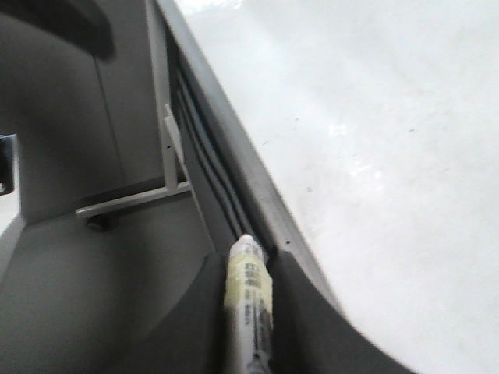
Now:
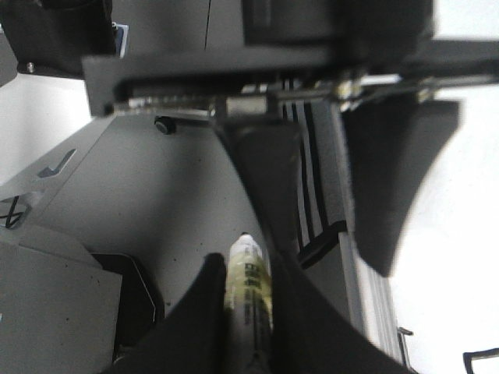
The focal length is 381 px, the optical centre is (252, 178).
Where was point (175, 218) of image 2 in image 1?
[138, 313]
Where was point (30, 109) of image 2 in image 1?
out of view
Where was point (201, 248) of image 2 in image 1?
hidden
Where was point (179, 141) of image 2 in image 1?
[118, 233]
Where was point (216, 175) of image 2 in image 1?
[166, 253]
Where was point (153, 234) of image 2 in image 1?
[120, 339]
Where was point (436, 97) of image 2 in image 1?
moved
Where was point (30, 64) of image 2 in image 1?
out of view
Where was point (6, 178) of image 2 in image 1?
out of view
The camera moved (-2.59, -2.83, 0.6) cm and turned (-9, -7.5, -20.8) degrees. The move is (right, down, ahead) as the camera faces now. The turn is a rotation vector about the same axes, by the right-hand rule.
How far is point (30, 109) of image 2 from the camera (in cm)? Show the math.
Same point in image 1: out of view, so can't triangulate
Depth by eye ≈ 39.1 cm
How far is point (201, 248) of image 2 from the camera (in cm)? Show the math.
Same point in image 1: hidden, so can't triangulate
Depth by eye ≈ 114.3 cm
